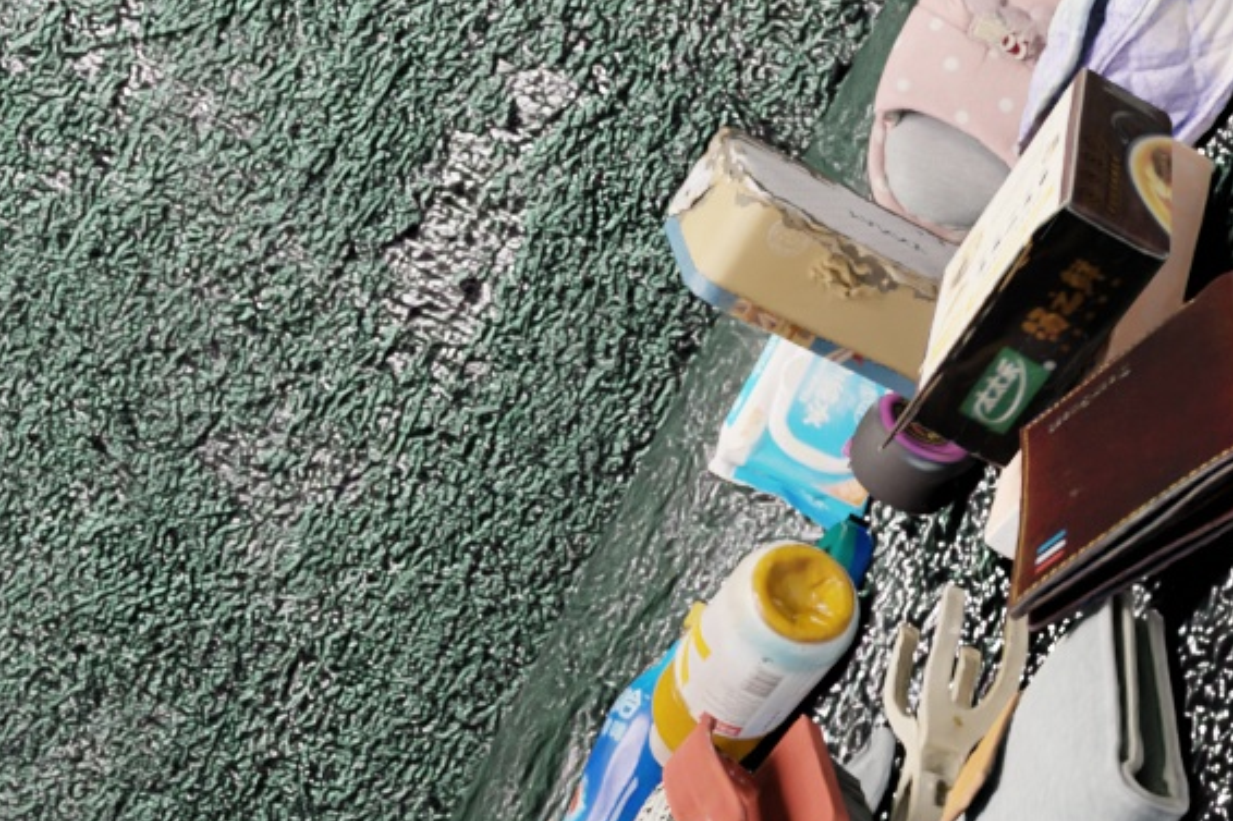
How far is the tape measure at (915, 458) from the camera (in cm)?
92.1
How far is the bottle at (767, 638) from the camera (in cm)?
103.7
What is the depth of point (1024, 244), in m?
0.703
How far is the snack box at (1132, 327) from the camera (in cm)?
75.9
